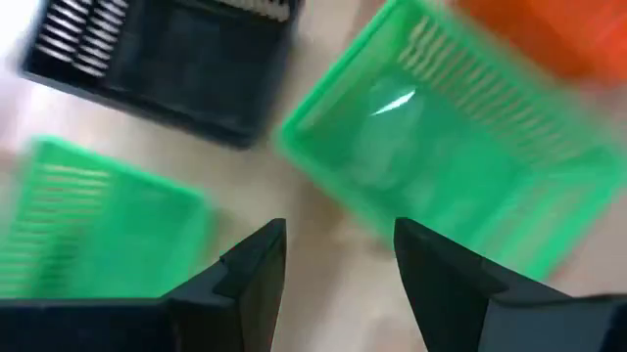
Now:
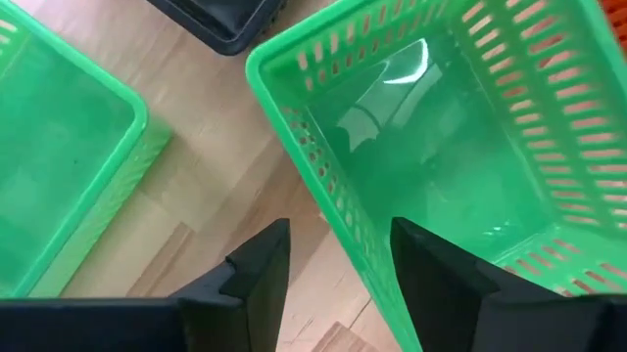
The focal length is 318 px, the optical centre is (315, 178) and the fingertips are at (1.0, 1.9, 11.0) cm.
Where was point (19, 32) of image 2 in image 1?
[110, 176]
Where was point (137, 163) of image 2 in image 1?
[201, 237]
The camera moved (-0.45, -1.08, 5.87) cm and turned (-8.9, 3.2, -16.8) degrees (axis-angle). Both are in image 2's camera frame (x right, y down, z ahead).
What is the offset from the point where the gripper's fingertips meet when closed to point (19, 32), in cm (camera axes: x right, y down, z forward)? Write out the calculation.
Same point in image 1: (110, 176)
Lens distortion: small
With the camera's turn undone = (110, 176) rotated by (8.9, -3.2, 16.8) degrees = (95, 59)
Parallax in x = 95 - 19 = 76 px
Pixels from centre = 95 - 315 = -220 px
Depth = (focal length * move right - pixels from centre * move ahead) / parallax = (318 * (-0.45) - (-220) * 5.87) / 76 = (-143.1 - (-1291.4)) / 76 = 1148.3 / 76 = 15.1 cm
Right of the camera ≈ -14.2 cm
Down from the camera ≈ -7.0 cm
From the fingertips = (right, down, depth) - fingertips = (-14.2, -7.0, 15.1) - (1.0, 1.9, 11.0) = (-15.2, -8.9, 4.1) cm
Between the fingers? no
